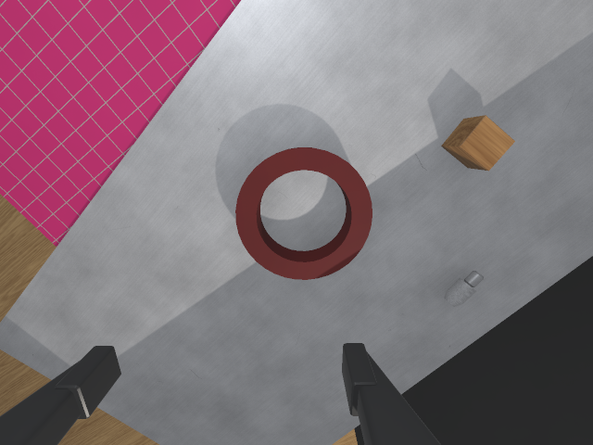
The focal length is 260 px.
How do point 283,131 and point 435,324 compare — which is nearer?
point 283,131

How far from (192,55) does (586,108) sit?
31.2cm

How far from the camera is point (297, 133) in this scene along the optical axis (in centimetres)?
21.2

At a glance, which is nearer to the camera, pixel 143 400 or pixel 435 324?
pixel 435 324

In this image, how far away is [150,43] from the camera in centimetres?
19.5

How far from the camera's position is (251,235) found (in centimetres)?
21.2

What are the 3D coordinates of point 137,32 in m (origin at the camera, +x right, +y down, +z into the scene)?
(-0.118, -0.141, 0.193)

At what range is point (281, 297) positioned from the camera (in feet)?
0.837

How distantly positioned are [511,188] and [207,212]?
0.874ft

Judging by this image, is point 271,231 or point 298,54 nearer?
point 298,54

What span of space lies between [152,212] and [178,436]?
10.72 inches

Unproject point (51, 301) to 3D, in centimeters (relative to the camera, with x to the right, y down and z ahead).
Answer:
(-24.0, 7.8, 25.6)

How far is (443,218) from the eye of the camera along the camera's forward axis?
233mm

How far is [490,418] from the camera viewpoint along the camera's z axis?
1.465 feet

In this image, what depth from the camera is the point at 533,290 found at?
0.834ft

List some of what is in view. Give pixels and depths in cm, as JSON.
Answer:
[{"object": "block", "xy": [478, 143], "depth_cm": 19.0}]

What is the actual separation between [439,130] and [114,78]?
26.0cm

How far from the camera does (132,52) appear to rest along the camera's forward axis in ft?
0.646
